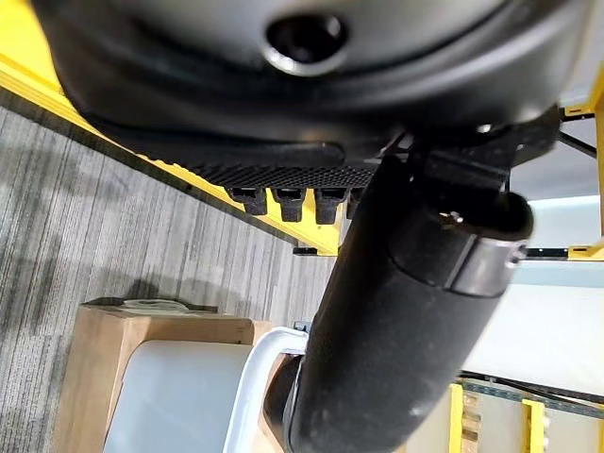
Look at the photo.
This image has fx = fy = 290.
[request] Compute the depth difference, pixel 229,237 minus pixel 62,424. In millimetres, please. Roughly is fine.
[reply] ~331 millimetres
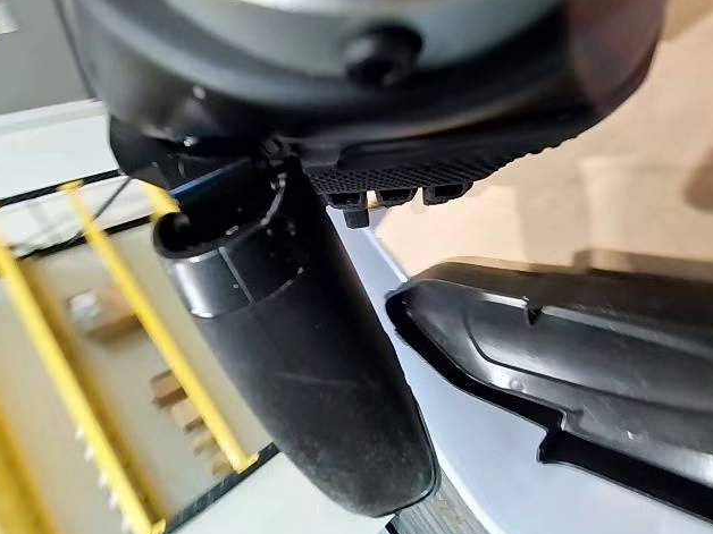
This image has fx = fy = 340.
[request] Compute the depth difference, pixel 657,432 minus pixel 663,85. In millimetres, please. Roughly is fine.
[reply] ~57 millimetres
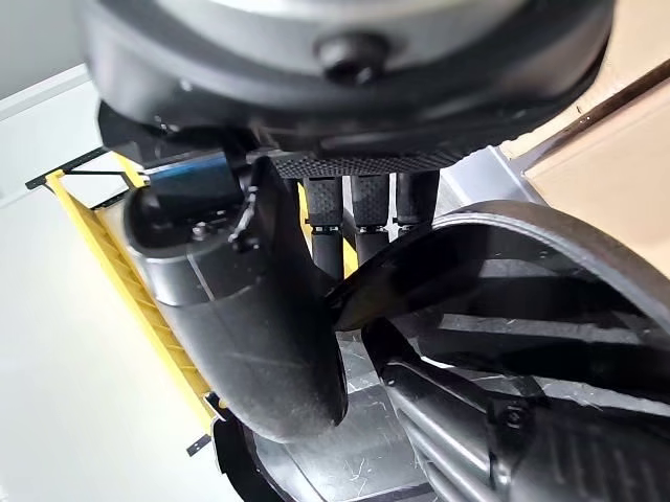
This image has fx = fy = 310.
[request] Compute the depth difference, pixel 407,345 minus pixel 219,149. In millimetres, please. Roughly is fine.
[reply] ~49 millimetres
